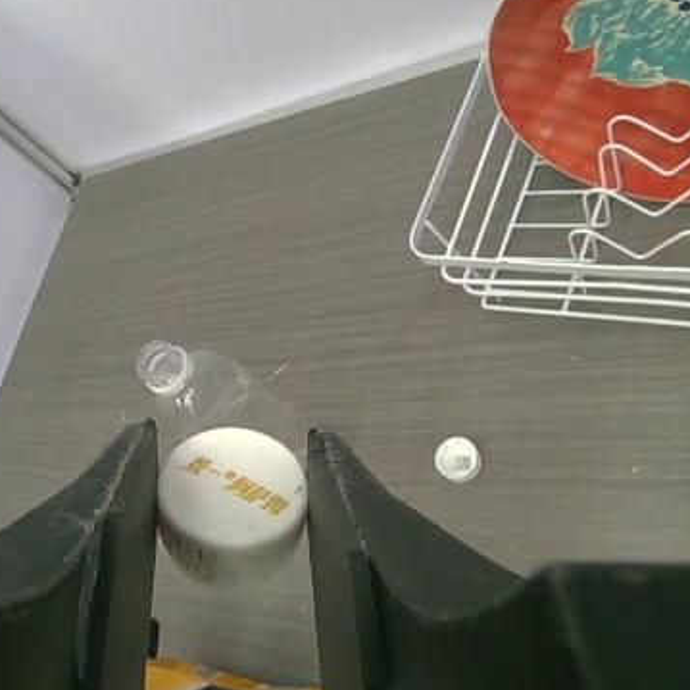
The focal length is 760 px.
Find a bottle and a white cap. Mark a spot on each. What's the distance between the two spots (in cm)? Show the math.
Bottle: at (202, 389), depth ≈ 47.2 cm
White cap: at (233, 489), depth ≈ 13.9 cm
Offset in the image plane ≈ 2.7 cm
Depth offset = 47.2 − 13.9 = 33.3 cm
Straight-line distance = √(offset in the image plane² + depth offset²) = √(2.7² + 33.3²) = 33.4 cm
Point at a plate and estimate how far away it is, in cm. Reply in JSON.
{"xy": [667, 14], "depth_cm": 42.8}
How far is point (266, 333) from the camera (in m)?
0.709
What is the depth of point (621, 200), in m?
0.546
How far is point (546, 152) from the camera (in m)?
0.540
